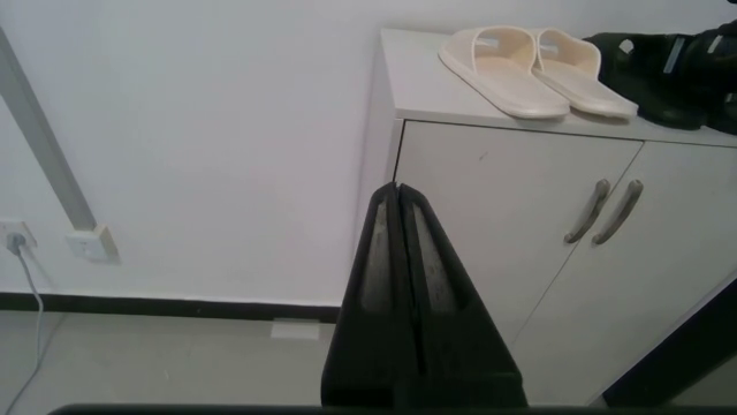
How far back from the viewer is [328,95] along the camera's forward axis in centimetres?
67.3

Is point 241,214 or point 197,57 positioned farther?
point 241,214

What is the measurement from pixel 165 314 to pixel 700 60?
1226mm

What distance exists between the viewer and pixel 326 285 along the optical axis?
1.003m

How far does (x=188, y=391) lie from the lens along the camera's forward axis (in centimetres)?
92.3

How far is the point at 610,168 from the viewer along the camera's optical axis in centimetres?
43.0

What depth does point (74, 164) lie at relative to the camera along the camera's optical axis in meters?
0.737

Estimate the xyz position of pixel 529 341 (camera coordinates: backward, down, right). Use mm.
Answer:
(-670, 238, 303)

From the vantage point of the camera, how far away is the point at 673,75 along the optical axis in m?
0.466

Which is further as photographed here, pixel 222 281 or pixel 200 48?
pixel 222 281

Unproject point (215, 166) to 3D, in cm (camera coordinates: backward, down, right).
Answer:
(-75.4, -9.2, -30.0)

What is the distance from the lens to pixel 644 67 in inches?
18.78

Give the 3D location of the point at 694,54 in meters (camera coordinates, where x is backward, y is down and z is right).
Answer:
(-0.445, -0.193, 0.409)

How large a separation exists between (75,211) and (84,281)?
0.267 metres

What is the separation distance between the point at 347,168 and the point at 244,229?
0.291 metres

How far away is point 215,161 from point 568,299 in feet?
2.269

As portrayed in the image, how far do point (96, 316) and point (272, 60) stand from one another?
0.885m

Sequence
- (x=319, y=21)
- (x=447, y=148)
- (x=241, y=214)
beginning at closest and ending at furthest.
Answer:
(x=447, y=148), (x=319, y=21), (x=241, y=214)

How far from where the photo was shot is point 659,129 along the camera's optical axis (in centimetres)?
40.9

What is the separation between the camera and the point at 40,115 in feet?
2.198

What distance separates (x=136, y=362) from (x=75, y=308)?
24.0cm

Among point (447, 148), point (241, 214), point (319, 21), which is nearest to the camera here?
point (447, 148)
